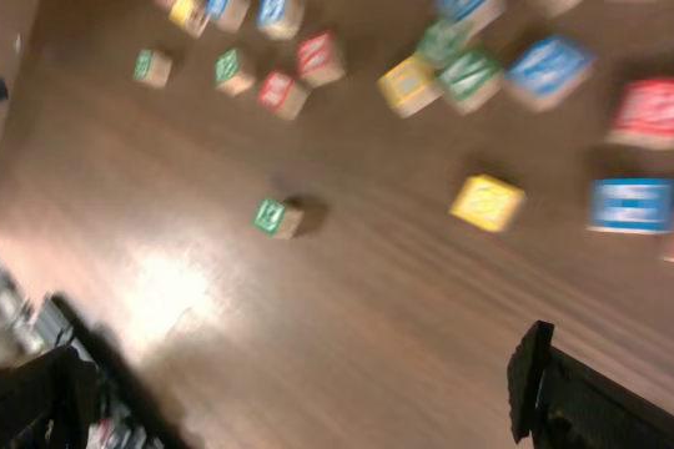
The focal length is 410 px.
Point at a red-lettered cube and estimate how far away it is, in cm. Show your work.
Pixel: (322, 61)
Edge pixels: (311, 38), (327, 82)
Size in the image = √((327 - 311)² + (82 - 38)²) = 47 px
Physical size ≈ 4.2 cm
Distance = focal length × physical size / size in the image = 410 × 4.2 / 47 = 36.6 cm
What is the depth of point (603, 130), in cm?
27.2
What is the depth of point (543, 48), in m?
0.268
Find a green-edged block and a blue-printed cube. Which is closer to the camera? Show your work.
Green-edged block: at (474, 67), depth ≈ 29.3 cm
Blue-printed cube: at (635, 203), depth ≈ 23.6 cm
Comparison: 23.6 < 29.3
Closer: blue-printed cube
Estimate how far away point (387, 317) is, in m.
0.342
